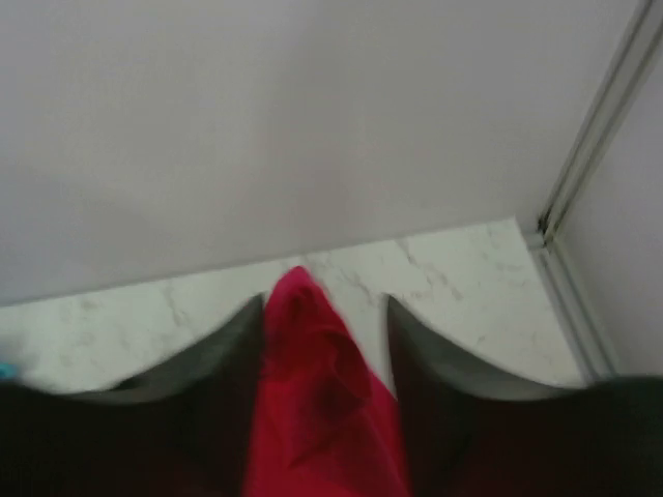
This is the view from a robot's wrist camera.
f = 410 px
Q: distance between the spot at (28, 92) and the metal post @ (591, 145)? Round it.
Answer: 67cm
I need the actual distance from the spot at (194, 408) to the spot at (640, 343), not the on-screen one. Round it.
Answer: 62cm
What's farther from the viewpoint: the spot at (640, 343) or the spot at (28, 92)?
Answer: The spot at (640, 343)
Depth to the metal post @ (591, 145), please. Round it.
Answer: 53cm
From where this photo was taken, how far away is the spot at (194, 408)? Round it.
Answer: 7cm
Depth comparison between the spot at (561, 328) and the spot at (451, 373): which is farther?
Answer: The spot at (561, 328)
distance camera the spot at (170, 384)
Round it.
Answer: 7cm
